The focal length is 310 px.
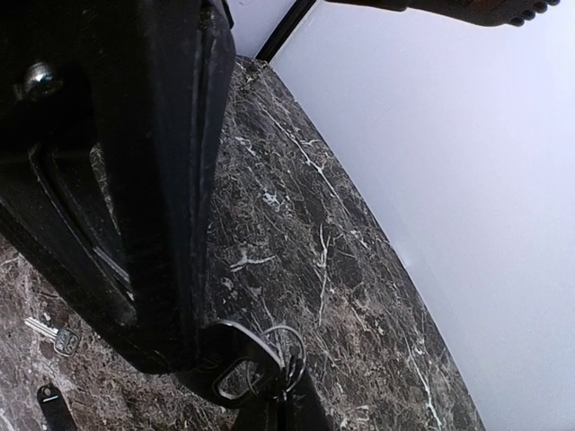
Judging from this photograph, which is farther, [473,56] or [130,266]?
[473,56]

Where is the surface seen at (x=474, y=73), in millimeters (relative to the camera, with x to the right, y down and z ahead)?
(360, -262, 444)

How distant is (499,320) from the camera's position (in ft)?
1.549

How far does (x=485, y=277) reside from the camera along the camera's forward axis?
0.489 metres

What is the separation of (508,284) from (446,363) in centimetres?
19.4

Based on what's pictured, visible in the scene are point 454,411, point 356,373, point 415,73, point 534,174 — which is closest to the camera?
point 356,373

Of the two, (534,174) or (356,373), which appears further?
(534,174)

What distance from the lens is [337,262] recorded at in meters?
0.459

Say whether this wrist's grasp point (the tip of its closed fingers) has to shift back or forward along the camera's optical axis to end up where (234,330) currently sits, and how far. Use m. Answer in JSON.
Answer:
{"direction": "back", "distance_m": 0.031}

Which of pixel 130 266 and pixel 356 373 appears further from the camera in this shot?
pixel 356 373

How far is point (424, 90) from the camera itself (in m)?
0.519

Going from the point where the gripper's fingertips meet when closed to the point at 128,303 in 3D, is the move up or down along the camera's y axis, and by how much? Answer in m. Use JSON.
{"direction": "up", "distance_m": 0.034}

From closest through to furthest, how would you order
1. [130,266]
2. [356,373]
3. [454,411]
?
[130,266] → [356,373] → [454,411]

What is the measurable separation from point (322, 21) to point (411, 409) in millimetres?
822

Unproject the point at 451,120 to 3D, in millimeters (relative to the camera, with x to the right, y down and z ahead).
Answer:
(323, -178, 496)

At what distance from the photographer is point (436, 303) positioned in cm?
56.5

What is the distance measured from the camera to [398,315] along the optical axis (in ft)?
1.568

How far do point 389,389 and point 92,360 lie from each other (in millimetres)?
383

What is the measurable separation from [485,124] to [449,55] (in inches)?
5.86

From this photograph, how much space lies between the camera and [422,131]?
0.540 m

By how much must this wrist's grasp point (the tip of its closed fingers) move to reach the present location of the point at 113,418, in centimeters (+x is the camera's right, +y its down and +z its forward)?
(-13.8, 11.7, 9.8)

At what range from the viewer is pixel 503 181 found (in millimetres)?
446

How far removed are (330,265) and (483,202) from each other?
12.47 inches

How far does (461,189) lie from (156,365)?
585 mm

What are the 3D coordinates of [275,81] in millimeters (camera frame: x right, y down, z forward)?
(-8, -322, 689)

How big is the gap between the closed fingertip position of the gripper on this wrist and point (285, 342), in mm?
257

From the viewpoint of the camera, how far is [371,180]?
0.635 m
